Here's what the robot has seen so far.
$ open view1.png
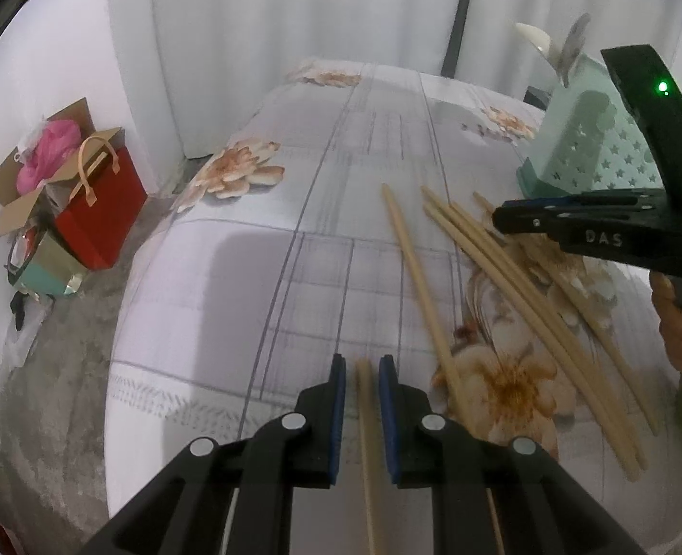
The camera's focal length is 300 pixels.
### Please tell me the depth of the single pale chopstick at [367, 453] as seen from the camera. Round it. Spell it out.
Ten centimetres.

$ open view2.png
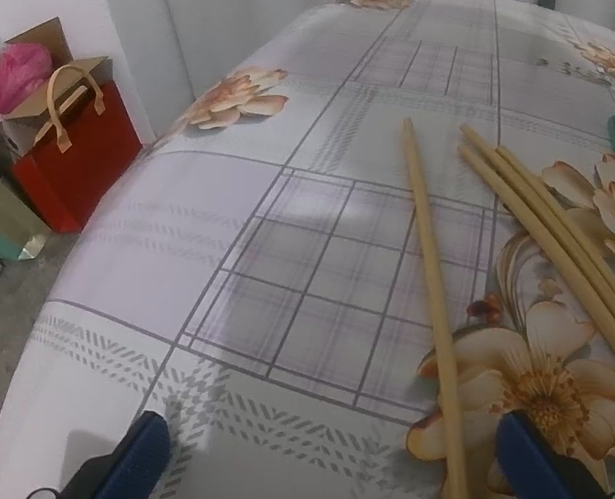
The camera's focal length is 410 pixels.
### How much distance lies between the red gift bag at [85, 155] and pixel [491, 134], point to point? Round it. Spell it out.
Ninety-three centimetres.

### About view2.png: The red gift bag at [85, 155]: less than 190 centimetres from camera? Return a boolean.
True

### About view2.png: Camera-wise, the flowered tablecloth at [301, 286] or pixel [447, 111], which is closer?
The flowered tablecloth at [301, 286].

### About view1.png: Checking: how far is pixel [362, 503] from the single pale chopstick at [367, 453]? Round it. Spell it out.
Two centimetres.

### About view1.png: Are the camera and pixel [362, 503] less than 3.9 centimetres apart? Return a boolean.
False

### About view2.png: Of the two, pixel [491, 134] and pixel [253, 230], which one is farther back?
Pixel [491, 134].

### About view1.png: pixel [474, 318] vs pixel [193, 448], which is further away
Pixel [474, 318].

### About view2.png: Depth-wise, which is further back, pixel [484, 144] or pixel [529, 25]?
Pixel [529, 25].

